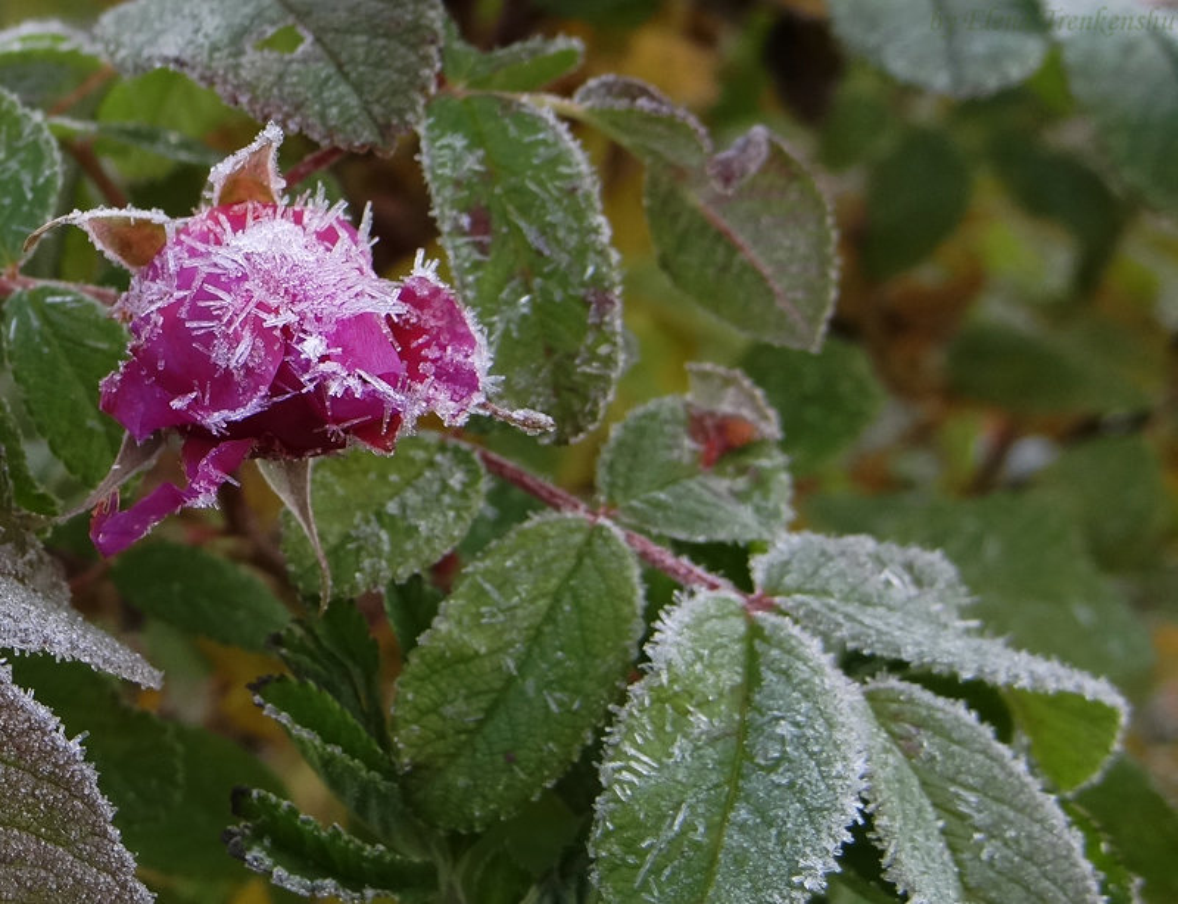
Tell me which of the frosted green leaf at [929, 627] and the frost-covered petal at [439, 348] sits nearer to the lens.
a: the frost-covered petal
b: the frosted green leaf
a

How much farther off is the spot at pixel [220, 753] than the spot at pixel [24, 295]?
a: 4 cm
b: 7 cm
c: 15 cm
a

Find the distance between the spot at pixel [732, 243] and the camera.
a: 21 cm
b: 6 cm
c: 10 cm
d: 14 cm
a

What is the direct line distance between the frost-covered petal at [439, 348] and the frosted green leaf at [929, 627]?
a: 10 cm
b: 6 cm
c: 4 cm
b

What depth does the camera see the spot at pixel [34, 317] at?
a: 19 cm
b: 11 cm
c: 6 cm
a

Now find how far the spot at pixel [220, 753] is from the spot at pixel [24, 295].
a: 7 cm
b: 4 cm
a

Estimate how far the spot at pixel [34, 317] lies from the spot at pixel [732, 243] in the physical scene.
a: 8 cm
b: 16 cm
a

